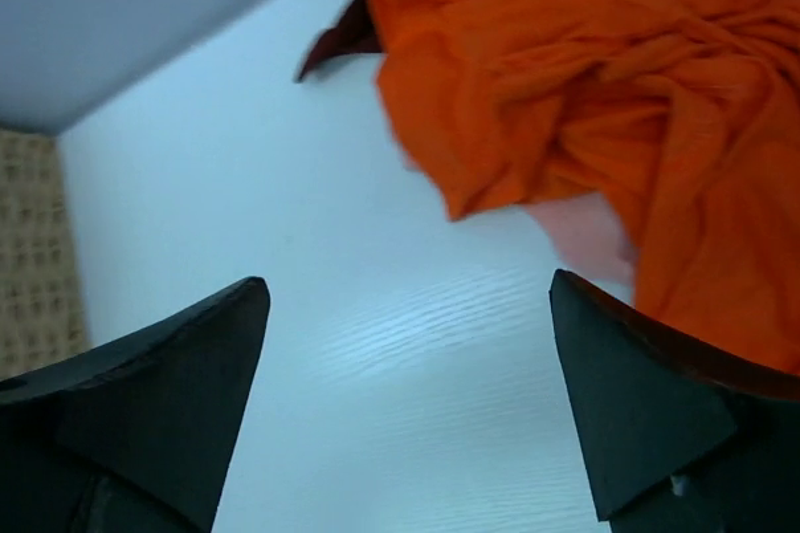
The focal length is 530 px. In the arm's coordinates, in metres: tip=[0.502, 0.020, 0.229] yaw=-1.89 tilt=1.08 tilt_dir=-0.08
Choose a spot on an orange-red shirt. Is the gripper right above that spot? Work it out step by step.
Orange-red shirt: pixel (623, 69)
Where the gripper would land: (545, 291)
Offset right in the picture ≈ 0.058 m
Offset up in the picture ≈ 0.095 m
Picture right, in the arm's axes = (cos(yaw), sin(yaw)) = (cos(-1.89), sin(-1.89)) = (-0.314, -0.949)
Picture up, in the arm's axes = (-sin(yaw), cos(yaw)) = (0.949, -0.314)
Move = offset right × picture right + offset up × picture up = 0.058 × (-0.314, -0.949) + 0.095 × (0.949, -0.314) = (0.072, -0.085) m
Goal = tip + move = (0.502, 0.020) + (0.072, -0.085) = (0.574, -0.065) m
Length of the move = √(0.072² + (-0.085)²) = 0.111 m
Lined up (within 0.02 m)? 0.111 ≥ 0.02, so no
